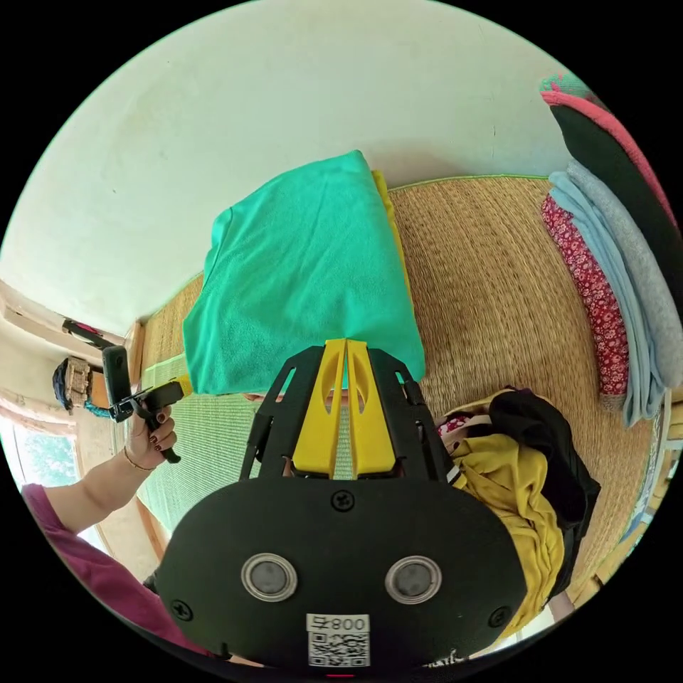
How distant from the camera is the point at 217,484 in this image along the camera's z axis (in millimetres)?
343

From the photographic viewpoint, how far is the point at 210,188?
25.5cm
